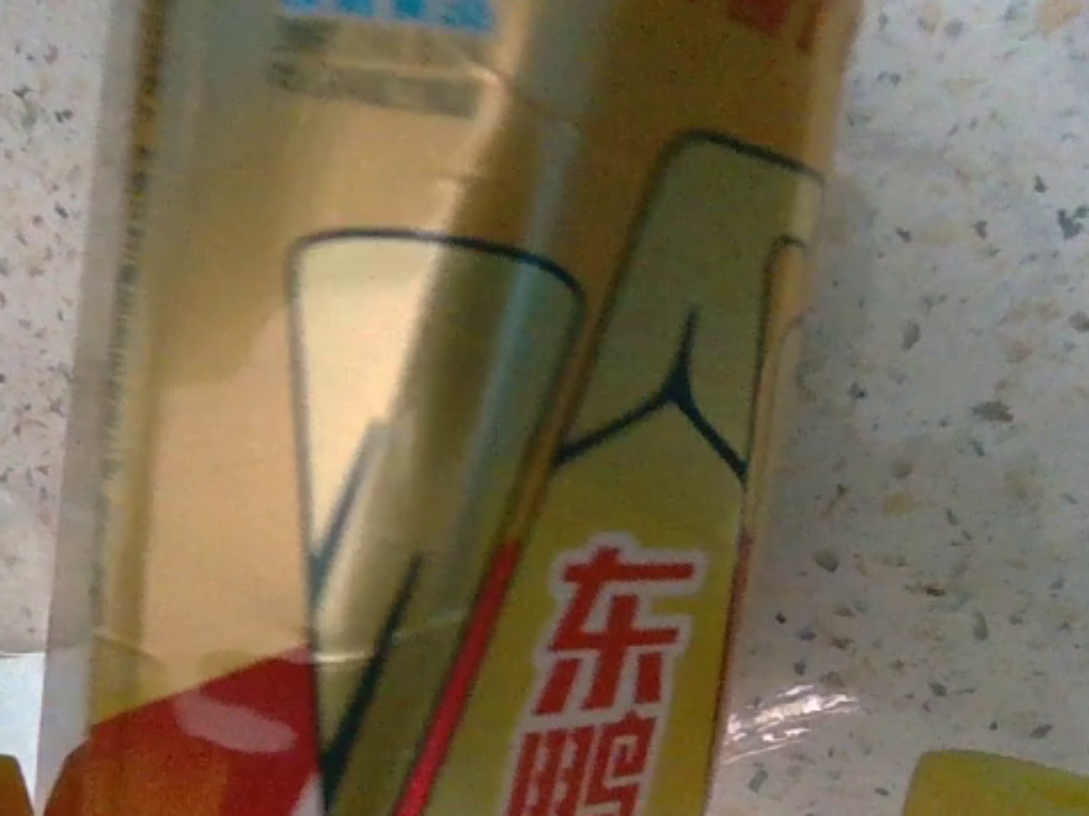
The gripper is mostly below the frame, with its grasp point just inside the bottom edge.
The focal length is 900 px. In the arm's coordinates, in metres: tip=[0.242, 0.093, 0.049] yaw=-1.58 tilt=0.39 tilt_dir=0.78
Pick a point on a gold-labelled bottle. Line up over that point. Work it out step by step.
Gold-labelled bottle: at (448, 480)
Going straight down, the gripper lands at: (463, 798)
Offset right in the picture ≈ 0.007 m
Offset up in the picture ≈ 0.039 m
Picture right, in the arm's axes = (cos(yaw), sin(yaw)) = (cos(-1.58), sin(-1.58)) = (-0.009, -1.000)
Picture up, in the arm's axes = (-sin(yaw), cos(yaw)) = (1.000, -0.009)
Move = offset right × picture right + offset up × picture up = 0.007 × (-0.009, -1.000) + 0.039 × (1.000, -0.009) = (0.039, -0.007) m
Goal = tip + move = (0.242, 0.093) + (0.039, -0.007) = (0.281, 0.086) m
Length of the move = √(0.039² + (-0.007)²) = 0.040 m
Lined up to begin with (within 0.02 m)? 0.040 ≥ 0.02, so no
